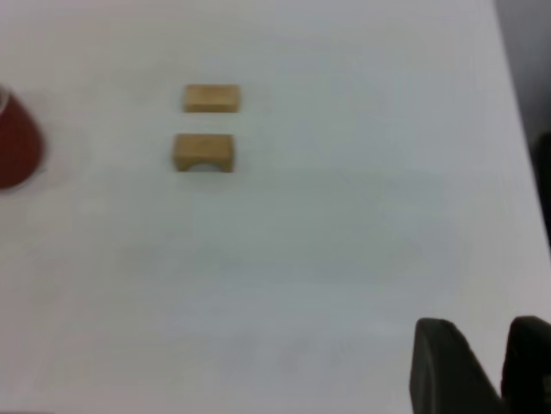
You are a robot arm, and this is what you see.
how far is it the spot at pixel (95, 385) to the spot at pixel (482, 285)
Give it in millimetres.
~356 millimetres
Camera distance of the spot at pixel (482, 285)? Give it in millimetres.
~488 millimetres
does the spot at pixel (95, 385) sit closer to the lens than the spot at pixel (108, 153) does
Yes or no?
Yes
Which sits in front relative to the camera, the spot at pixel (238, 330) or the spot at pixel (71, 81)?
The spot at pixel (238, 330)
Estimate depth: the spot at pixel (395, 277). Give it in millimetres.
~493 millimetres
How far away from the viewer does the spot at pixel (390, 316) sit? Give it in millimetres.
~474 millimetres
